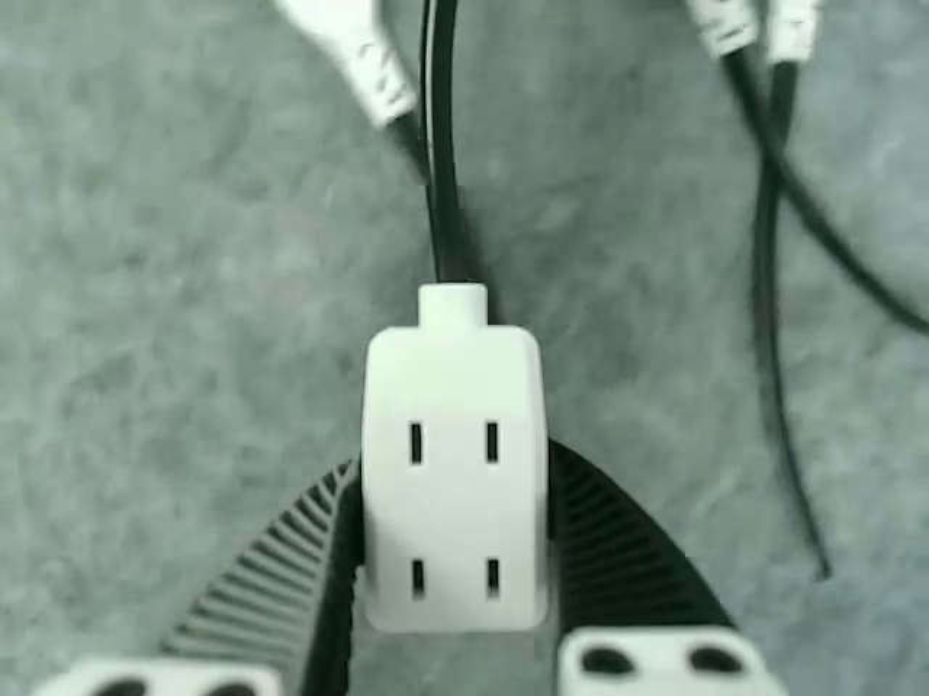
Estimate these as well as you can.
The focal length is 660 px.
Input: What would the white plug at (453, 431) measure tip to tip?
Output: 5.2 cm
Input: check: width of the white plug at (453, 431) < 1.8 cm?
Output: no
